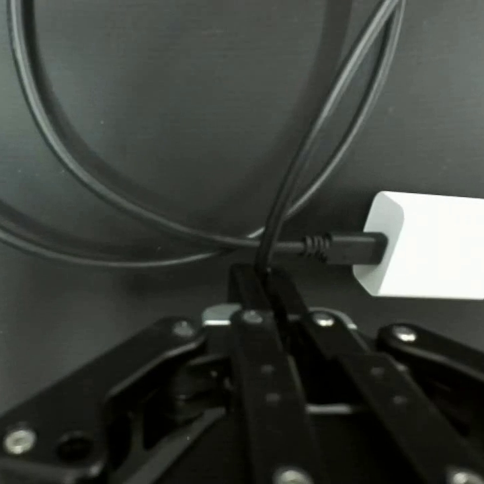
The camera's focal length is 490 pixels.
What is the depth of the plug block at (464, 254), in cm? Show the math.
True size ~ 4.0 cm
Edge pixels: (461, 299), (469, 197)
Apparent size = sqrt((469 - 461)**2 + (299 - 197)**2) = 102 px
Distance from the camera = focal length * true size / apparent size = 490 * 4.0 / 102 = 19.2 cm
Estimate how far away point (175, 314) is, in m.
0.206
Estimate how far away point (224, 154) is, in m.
0.184
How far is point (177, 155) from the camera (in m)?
0.182
